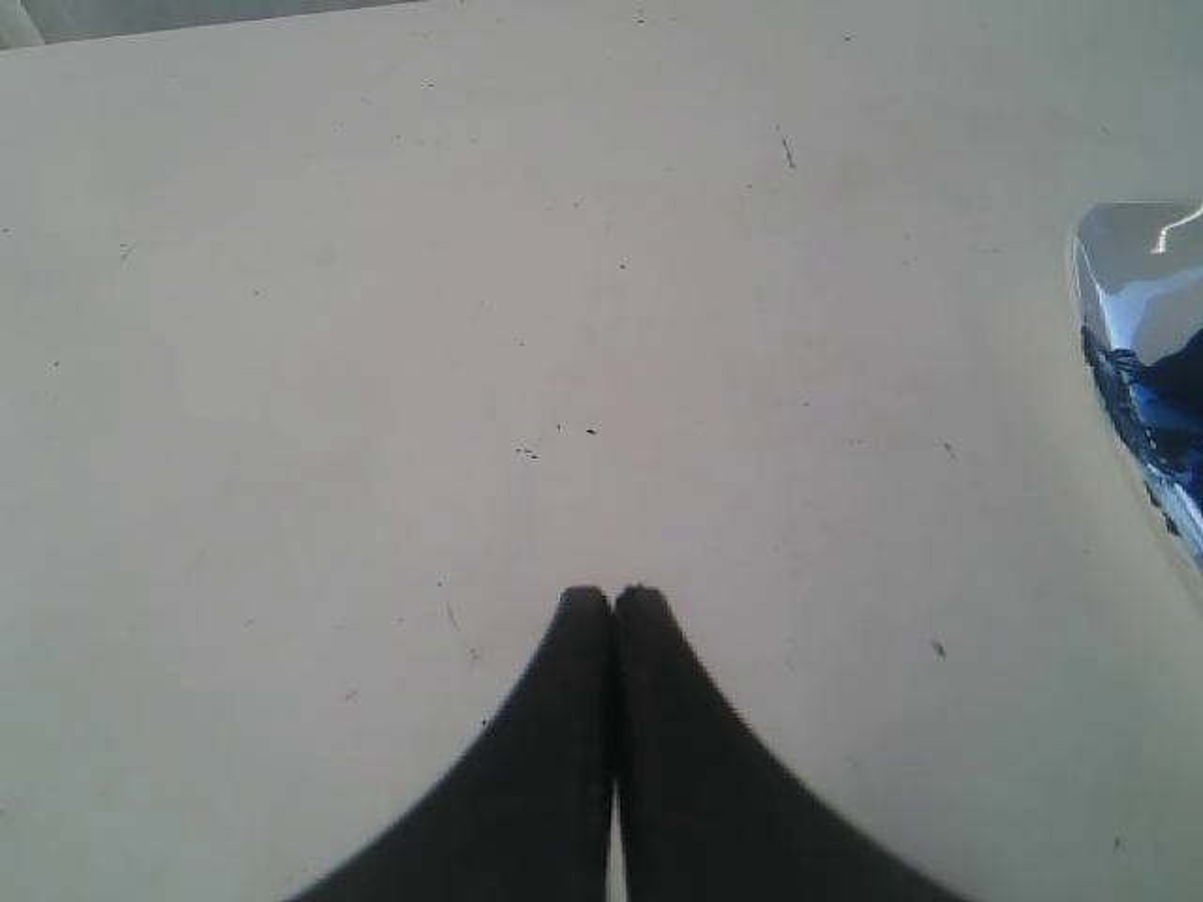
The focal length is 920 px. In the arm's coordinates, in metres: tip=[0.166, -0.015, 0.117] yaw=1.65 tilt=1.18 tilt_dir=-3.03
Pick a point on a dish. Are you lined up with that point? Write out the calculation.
Dish: pixel (1128, 254)
Going straight down, the gripper lands: below the picture
Error right in the picture ≈ 0.183 m
Error up in the picture ≈ 0.221 m
Picture right, in the arm's axes = (cos(yaw), sin(yaw)) = (cos(1.65), sin(1.65)) = (-0.079, 0.997)
Picture up, in the arm's axes = (-sin(yaw), cos(yaw)) = (-0.997, -0.079)
Move = error right * picture right + error up * picture up = 0.183 * (-0.079, 0.997) + 0.221 * (-0.997, -0.079) = (-0.235, 0.165) m
Goal = tip + move = (0.166, -0.015) + (-0.235, 0.165) = (-0.069, 0.150) m
Distance to move = sqrt((-0.235)^2 + 0.165^2) = 0.287 m
Lined up (within 0.02 m)? 0.287 >= 0.02, so no
